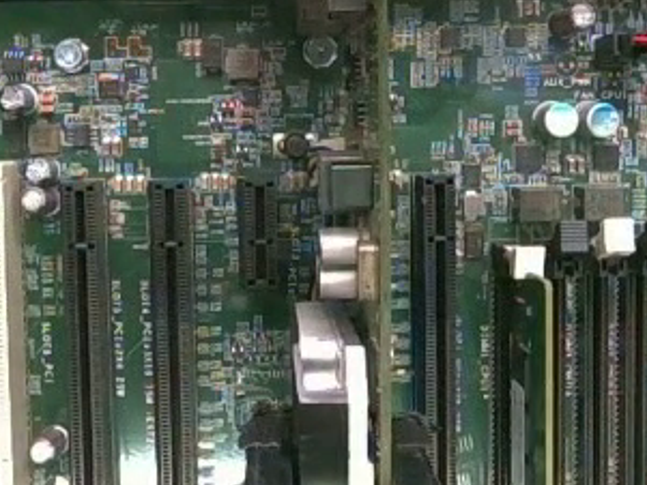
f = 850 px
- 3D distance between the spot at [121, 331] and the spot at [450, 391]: 80 mm
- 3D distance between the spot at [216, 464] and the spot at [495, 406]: 69 mm
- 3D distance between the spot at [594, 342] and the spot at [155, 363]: 105 mm
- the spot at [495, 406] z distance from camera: 211 mm
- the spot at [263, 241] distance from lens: 198 mm
